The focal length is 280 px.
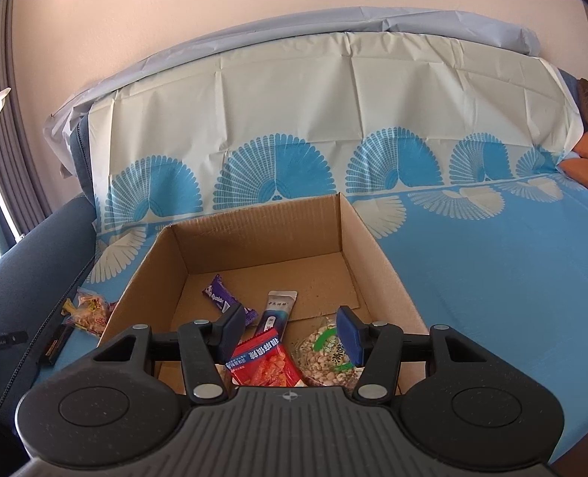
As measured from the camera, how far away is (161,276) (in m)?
0.36

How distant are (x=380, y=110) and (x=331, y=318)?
1.723 ft

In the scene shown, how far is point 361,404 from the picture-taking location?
5.4 cm

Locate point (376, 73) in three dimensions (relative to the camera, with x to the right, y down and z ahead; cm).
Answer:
(20.6, -41.3, 59.0)

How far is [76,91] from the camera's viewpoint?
0.64 meters

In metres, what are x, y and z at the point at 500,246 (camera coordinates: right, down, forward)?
(0.391, 0.013, 0.426)

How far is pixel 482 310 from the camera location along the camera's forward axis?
32.3 cm

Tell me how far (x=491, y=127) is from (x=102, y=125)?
3.593 feet

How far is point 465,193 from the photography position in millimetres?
613

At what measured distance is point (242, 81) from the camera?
0.58 metres

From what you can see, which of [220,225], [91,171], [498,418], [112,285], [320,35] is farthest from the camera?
[91,171]

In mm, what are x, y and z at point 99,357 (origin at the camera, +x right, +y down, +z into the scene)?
(-59, 35, 63)

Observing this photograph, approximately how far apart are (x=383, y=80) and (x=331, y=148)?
233mm

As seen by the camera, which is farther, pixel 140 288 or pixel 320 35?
pixel 320 35

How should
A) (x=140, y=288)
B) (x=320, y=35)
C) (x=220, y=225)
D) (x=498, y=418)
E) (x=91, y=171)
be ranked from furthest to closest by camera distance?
(x=91, y=171) > (x=320, y=35) > (x=220, y=225) > (x=140, y=288) > (x=498, y=418)

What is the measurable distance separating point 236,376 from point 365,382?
0.22 meters

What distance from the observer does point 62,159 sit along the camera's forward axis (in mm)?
616

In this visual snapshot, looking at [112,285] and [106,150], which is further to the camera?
[106,150]

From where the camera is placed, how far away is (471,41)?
56.9 centimetres

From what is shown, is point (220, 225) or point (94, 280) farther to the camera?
point (94, 280)

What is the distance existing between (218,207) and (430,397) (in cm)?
60.1

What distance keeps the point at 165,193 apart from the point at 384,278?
535 millimetres

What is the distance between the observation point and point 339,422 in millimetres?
47
